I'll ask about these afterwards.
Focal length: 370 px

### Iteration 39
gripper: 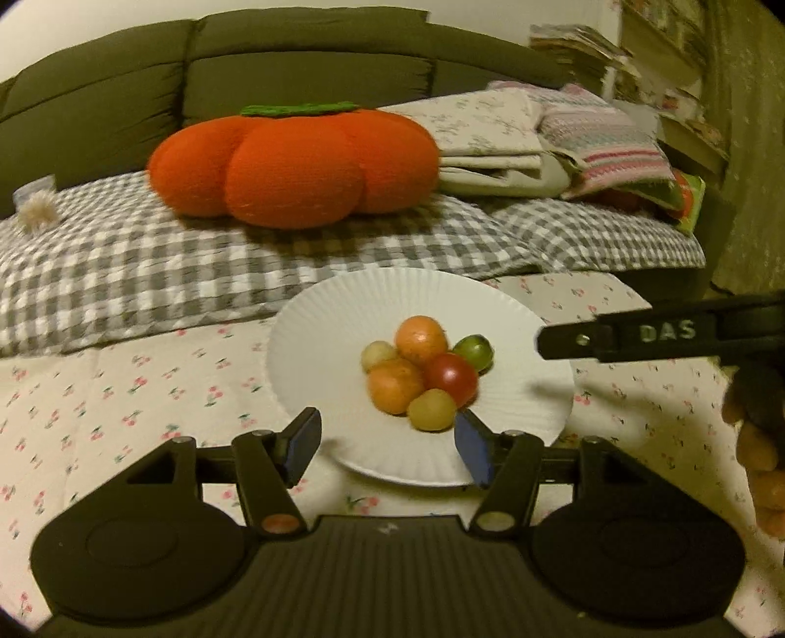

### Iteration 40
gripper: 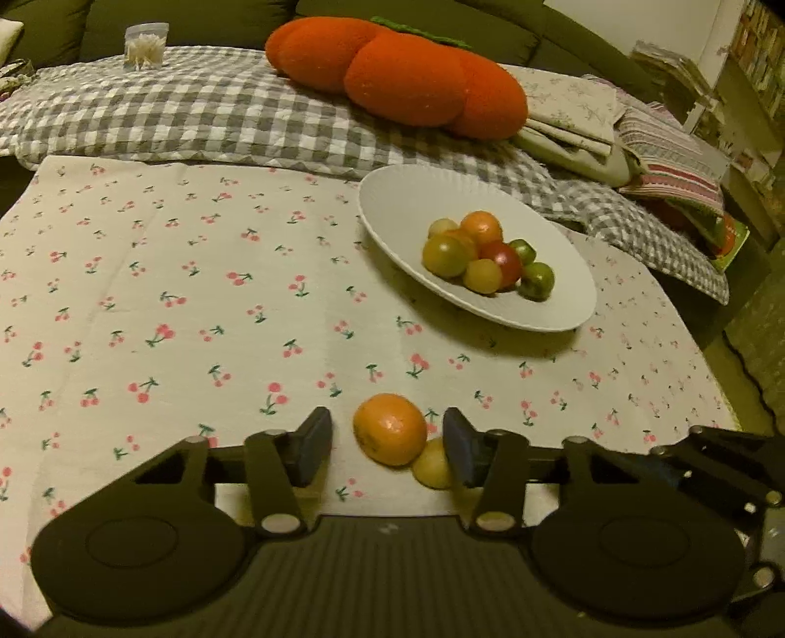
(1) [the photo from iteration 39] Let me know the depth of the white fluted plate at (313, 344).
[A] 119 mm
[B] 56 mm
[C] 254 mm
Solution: C
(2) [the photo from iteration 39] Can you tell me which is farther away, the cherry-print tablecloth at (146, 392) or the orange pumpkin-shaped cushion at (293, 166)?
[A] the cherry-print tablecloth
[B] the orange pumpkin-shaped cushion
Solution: B
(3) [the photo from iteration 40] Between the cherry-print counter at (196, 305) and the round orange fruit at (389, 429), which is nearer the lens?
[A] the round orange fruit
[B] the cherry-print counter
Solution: A
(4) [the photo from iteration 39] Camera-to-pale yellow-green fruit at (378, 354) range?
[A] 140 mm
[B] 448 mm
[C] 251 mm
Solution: C
